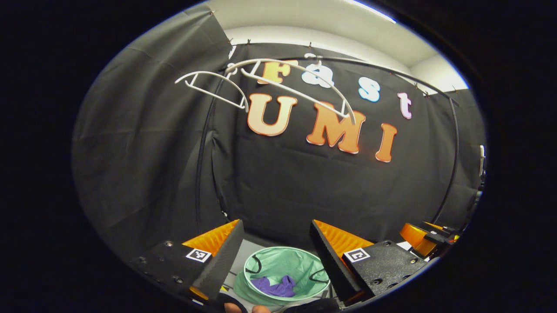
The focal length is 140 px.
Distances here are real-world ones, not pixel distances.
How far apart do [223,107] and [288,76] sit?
51.0 cm

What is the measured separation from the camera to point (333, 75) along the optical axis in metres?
0.744

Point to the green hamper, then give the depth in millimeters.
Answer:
(285, 261), 526 millimeters

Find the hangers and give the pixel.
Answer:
(278, 82)

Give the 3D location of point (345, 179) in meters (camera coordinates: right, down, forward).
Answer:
(0.434, 0.158, 0.820)

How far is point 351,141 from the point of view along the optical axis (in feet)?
2.541

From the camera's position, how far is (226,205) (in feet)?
3.388

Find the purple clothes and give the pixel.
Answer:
(273, 287)

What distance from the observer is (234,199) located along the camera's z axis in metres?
1.016

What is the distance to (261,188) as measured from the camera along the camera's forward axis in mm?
930

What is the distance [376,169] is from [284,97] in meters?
0.798

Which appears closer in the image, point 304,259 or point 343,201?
point 304,259

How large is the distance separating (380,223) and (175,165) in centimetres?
135.2

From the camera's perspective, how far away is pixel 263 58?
2.581 ft

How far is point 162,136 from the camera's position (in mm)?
456

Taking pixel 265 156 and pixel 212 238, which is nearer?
pixel 212 238

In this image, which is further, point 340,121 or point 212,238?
point 340,121

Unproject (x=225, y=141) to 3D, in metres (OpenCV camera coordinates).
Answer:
(-0.373, -0.137, 0.919)

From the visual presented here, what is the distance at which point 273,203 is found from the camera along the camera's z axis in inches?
36.43

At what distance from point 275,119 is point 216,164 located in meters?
0.549
